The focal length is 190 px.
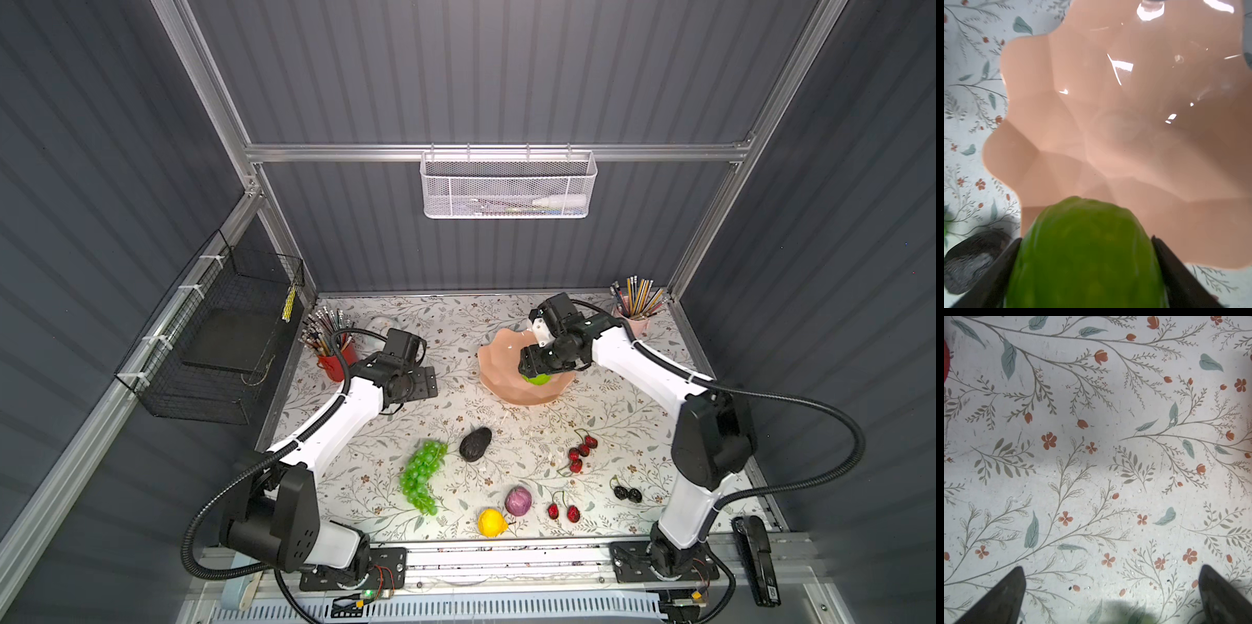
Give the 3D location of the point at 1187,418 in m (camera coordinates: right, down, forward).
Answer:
(0.106, -0.056, 0.214)

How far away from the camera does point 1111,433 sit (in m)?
0.209

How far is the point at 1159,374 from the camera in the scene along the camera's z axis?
214 mm

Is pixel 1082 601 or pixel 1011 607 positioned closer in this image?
pixel 1011 607

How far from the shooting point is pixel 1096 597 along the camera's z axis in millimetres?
202

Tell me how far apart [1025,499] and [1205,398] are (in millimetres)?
230

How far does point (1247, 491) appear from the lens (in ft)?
0.699

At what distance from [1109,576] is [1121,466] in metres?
0.112

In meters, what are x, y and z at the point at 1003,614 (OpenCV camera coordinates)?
(-0.039, 0.056, 0.081)

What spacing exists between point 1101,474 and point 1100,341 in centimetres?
14.1

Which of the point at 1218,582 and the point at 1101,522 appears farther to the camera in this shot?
the point at 1101,522

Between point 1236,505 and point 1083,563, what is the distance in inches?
7.34

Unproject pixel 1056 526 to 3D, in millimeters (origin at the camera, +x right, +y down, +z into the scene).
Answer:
(-42, 55, 204)

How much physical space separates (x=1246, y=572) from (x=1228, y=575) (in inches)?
0.95

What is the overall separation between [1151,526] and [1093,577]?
0.264 feet

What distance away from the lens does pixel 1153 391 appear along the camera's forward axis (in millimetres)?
213

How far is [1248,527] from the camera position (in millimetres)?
212

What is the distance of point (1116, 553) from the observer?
20.5 centimetres

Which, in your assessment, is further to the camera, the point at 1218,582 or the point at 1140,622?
the point at 1140,622

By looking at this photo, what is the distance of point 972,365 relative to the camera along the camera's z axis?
0.675 feet

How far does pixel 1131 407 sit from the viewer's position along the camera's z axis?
211 millimetres
